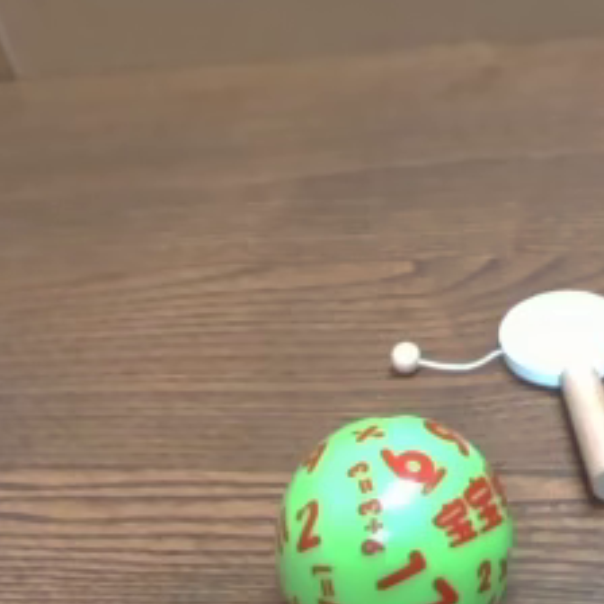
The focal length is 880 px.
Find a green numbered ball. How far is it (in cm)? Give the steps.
Pixel: (395, 521)
Edge pixels: (279, 535), (513, 535)
Apparent span = 513 - 279 = 234 px
Physical span ≈ 6.2 cm
Distance = focal length · physical span / apparent span = 880 · 6.2 / 234 = 23.3 cm
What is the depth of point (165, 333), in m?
0.39
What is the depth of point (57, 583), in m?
0.29
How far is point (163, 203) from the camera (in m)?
0.49
